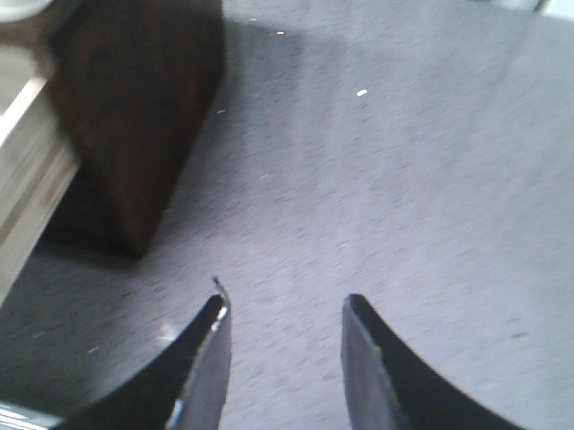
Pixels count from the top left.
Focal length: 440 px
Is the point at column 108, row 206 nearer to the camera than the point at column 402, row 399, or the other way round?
The point at column 402, row 399

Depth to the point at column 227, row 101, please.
472 millimeters

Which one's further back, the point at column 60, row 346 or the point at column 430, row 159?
The point at column 430, row 159

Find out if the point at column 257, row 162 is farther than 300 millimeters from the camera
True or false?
True

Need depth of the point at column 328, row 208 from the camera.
400 millimeters

